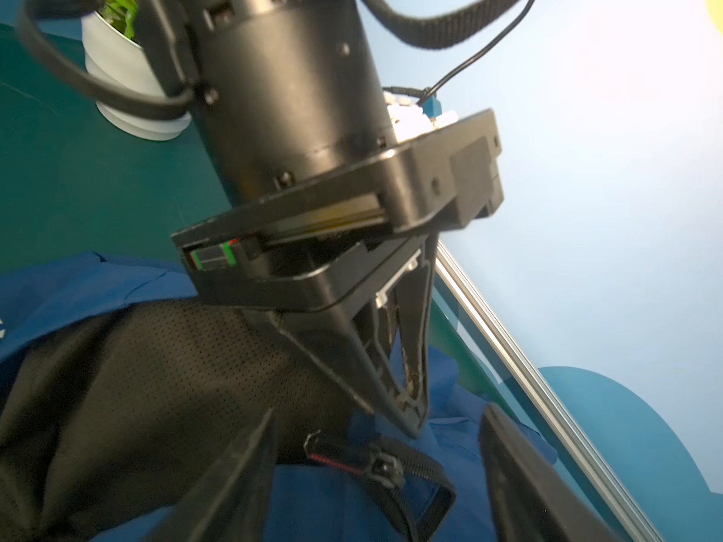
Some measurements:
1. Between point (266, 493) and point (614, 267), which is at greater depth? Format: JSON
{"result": "point (614, 267)"}
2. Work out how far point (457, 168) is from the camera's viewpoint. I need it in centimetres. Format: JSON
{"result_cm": 6.6}
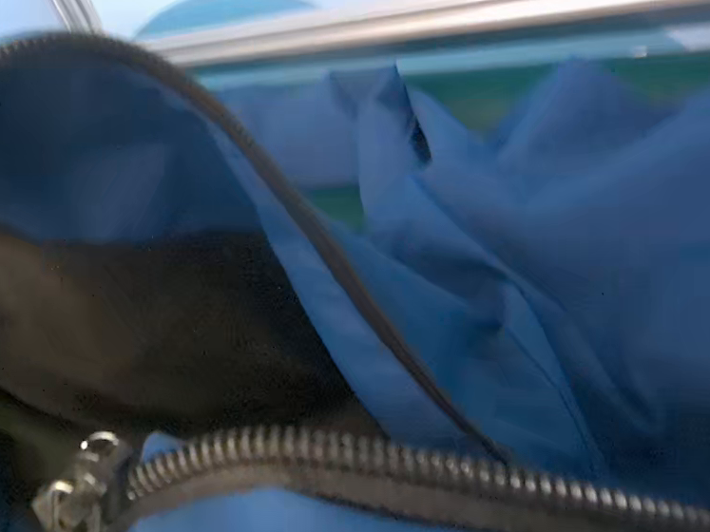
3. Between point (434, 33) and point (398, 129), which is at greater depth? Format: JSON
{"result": "point (434, 33)"}
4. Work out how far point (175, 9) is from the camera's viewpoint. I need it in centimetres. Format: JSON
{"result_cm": 76.5}
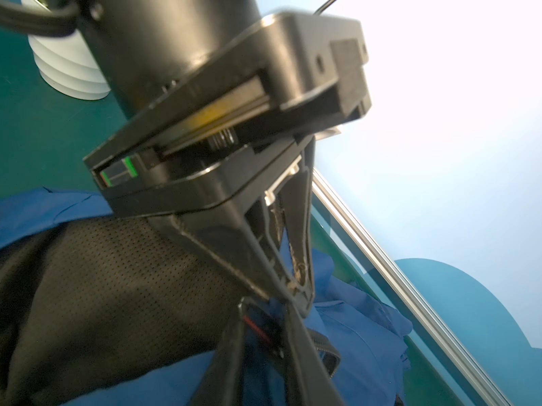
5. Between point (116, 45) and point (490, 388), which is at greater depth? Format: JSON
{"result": "point (490, 388)"}
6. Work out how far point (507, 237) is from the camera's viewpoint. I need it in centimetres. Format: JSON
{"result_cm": 41.7}
